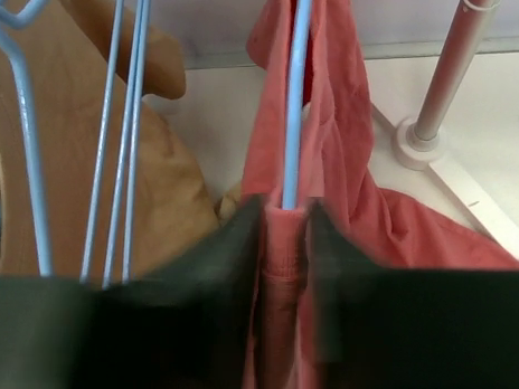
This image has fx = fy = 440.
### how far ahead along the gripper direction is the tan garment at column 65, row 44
Still 15.2 centimeters.

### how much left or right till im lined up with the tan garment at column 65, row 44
14.7 centimeters to the left, approximately.

